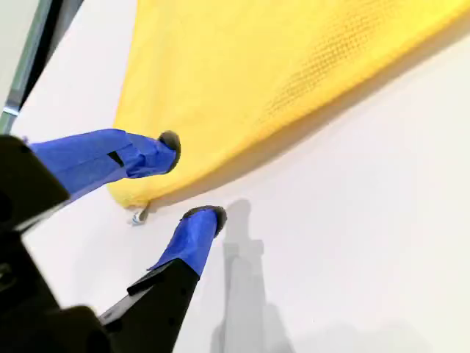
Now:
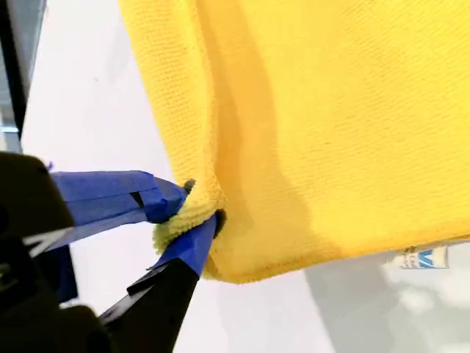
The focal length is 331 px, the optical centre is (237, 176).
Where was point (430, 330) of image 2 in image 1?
[132, 258]
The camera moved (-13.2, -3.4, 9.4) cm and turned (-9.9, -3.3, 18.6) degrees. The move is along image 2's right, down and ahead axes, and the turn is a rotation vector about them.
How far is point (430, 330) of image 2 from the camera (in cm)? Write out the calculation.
Match in image 1: (132, 258)
Lens distortion: small
Corrected for the turn = (132, 258) rotated by (9.9, 3.3, -18.6) degrees = (177, 224)
Parallax in x = 177 - 430 = -253 px
Pixels from centre = 177 - 237 = -60 px
Depth = (focal length · move right - pixels from centre · move ahead) / parallax = (331 · (-13.2) - (-60) · 9.4) / (-253) = (-4369.2 - (-564)) / (-253) = -3805.2 / (-253) = 15.0 cm
